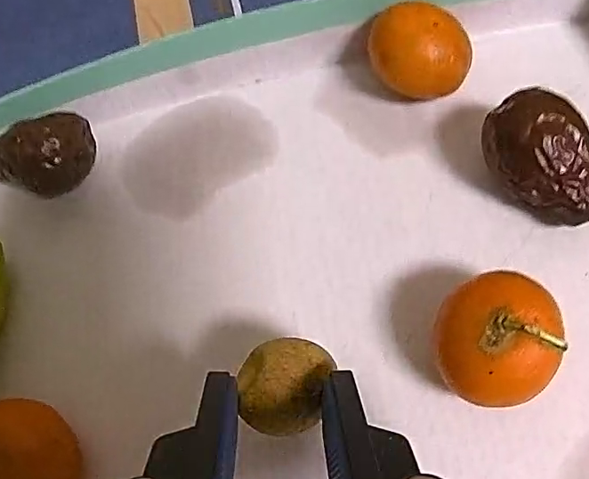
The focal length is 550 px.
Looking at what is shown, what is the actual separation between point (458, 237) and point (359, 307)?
0.126ft

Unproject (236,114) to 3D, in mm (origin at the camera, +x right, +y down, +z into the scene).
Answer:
(-22, -47, 201)

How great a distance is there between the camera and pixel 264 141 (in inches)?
7.60

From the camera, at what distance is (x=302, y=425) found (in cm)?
12.4

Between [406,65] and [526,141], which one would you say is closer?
[526,141]

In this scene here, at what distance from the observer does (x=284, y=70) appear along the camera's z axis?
20.3 centimetres

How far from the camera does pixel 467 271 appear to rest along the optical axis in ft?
0.526

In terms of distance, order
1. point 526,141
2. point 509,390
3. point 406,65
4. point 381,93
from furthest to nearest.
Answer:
1. point 381,93
2. point 406,65
3. point 526,141
4. point 509,390

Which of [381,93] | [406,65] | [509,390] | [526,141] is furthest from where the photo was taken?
[381,93]

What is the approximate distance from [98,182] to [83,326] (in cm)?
5.7

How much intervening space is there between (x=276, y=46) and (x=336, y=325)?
10.4 centimetres

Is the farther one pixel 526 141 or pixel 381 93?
pixel 381 93

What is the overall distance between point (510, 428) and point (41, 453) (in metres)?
0.134

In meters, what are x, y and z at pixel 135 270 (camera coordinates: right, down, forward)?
(-0.055, 0.011, 0.182)

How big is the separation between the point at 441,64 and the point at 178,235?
106mm

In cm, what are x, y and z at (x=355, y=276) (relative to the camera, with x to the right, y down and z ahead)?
(1.9, 1.1, 16.7)

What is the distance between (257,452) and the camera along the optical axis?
15.0 centimetres

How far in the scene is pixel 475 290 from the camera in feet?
0.432

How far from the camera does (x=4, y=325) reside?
7.22 inches

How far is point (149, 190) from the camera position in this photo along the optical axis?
0.194 meters

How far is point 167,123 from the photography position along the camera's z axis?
8.06 inches

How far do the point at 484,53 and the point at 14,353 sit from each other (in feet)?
0.684

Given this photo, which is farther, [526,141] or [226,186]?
[226,186]
